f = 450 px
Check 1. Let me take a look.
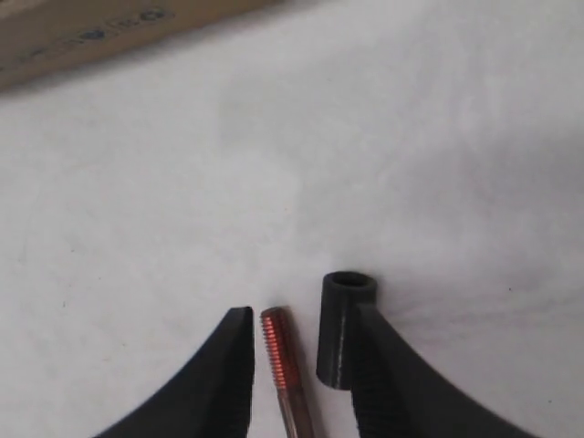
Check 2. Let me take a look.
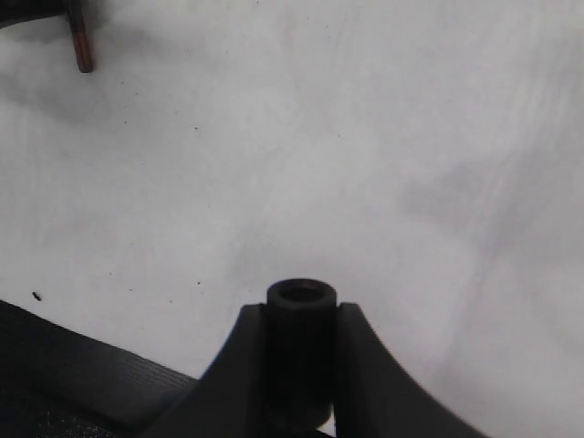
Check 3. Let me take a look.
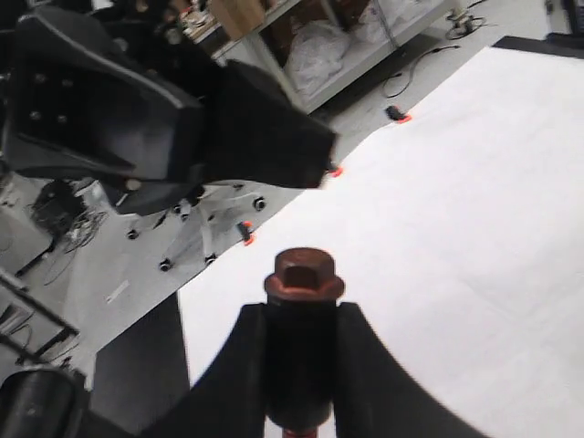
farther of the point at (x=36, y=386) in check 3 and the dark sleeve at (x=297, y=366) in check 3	The point at (x=36, y=386) in check 3.
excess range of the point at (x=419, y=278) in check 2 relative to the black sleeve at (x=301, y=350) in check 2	18.6 cm.
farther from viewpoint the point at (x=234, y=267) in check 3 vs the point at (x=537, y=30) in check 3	The point at (x=537, y=30) in check 3.
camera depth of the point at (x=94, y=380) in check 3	66.5 cm.
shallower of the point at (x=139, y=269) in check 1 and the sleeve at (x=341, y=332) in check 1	The sleeve at (x=341, y=332) in check 1.
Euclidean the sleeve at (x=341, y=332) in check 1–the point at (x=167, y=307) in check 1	7.5 cm.
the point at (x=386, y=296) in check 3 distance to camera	46.4 cm.
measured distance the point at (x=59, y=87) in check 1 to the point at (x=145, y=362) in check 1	11.7 cm.
